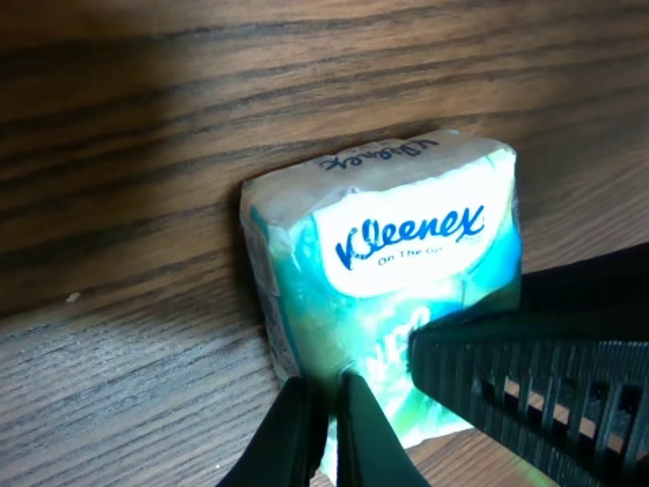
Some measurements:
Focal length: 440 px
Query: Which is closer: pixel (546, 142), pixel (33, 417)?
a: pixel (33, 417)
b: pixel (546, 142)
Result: a
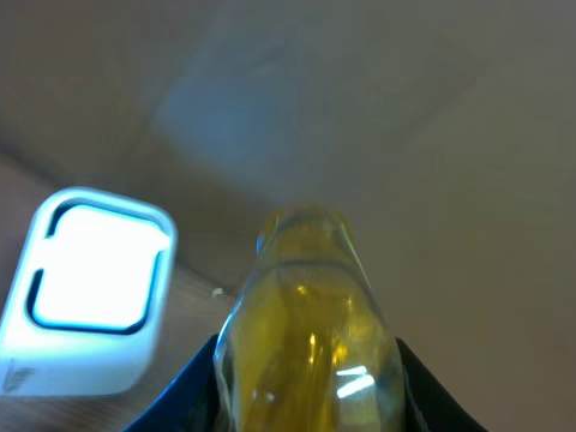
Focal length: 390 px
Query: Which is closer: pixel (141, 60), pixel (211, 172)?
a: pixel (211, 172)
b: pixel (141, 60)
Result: b
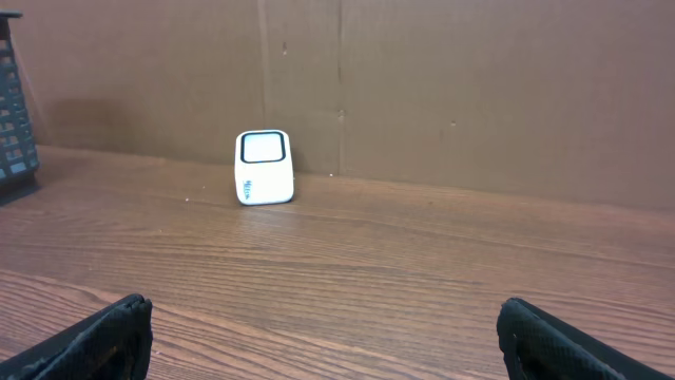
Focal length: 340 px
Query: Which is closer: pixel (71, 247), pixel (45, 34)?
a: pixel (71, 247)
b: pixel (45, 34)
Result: a
